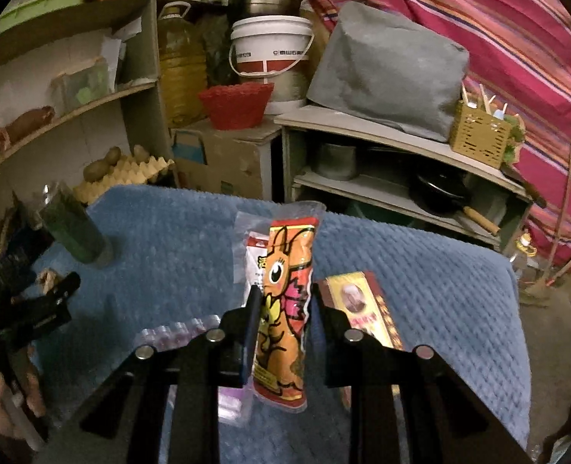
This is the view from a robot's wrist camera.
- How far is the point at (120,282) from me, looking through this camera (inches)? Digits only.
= 9.2
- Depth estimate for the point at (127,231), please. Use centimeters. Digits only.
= 29.9
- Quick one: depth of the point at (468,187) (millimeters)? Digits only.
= 582
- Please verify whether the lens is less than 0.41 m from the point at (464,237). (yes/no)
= no
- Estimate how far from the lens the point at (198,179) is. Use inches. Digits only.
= 27.2
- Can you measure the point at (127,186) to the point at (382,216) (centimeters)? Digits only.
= 73.1
